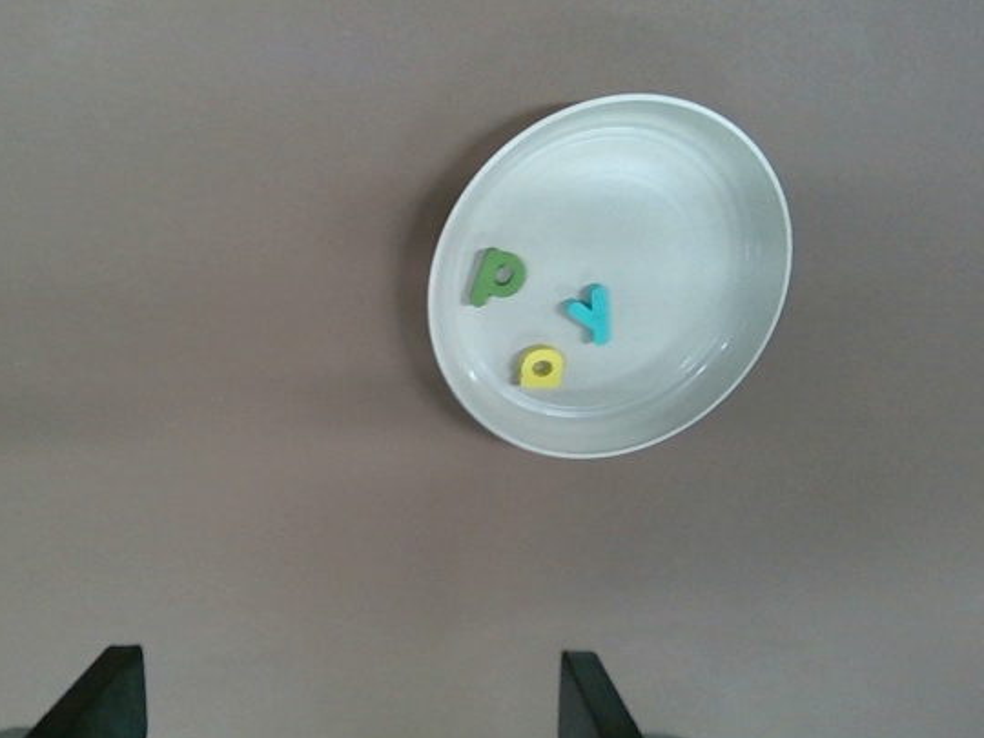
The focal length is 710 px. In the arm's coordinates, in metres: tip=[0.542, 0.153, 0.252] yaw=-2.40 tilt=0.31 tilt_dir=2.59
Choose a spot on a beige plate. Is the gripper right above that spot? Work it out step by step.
Beige plate: at (729, 334)
Spot straight below the gripper: (340, 332)
Offset right in the picture ≈ 0.223 m
Offset up in the picture ≈ -0.005 m
Picture right, in the arm's axes = (cos(yaw), sin(yaw)) = (cos(-2.40), sin(-2.40)) = (-0.737, -0.675)
Picture up, in the arm's axes = (-sin(yaw), cos(yaw)) = (0.675, -0.737)
Move = offset right × picture right + offset up × picture up = 0.223 × (-0.737, -0.675) + (-0.005) × (0.675, -0.737) = (-0.168, -0.147) m
Target = tip + move = (0.542, 0.153) + (-0.168, -0.147) = (0.374, 0.006) m
Distance to move = √((-0.168)² + (-0.147)²) = 0.223 m
Lined up (within 0.02 m)? 0.223 ≥ 0.02, so no
